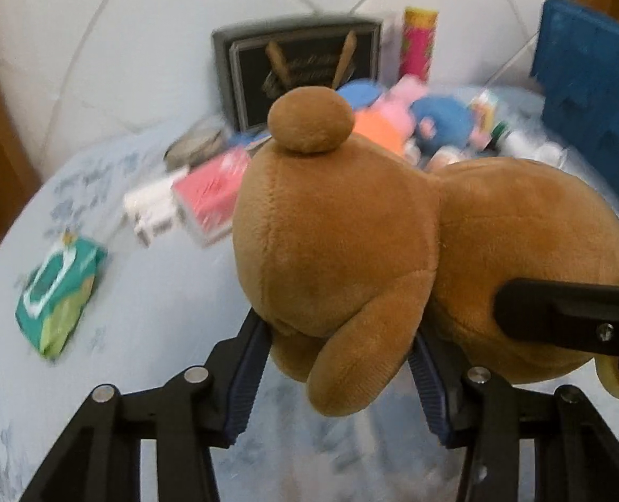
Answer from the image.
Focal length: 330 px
white tiled wall position in the image	(177, 4)
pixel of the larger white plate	no larger white plate in view
point (158, 275) depth from viewpoint	0.346 meters
true distance point (281, 59) to the green wet-wipe pack at (60, 295)	0.435 meters
pale blue desk in frame	Y
